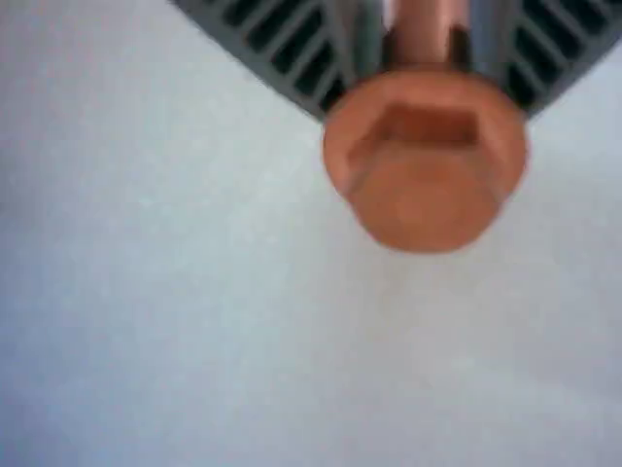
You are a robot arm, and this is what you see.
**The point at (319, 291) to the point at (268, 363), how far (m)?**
The point at (319, 291) and the point at (268, 363) are 0.049 metres apart.

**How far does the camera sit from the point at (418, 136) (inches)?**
The camera is separated from the point at (418, 136) by 2.4 inches.

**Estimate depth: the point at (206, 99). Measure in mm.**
The range from the camera to the point at (206, 99) is 105 millimetres.

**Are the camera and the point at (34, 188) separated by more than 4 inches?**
yes

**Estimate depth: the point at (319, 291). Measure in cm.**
The point at (319, 291) has a depth from the camera of 14.7 centimetres.

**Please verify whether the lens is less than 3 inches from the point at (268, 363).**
no

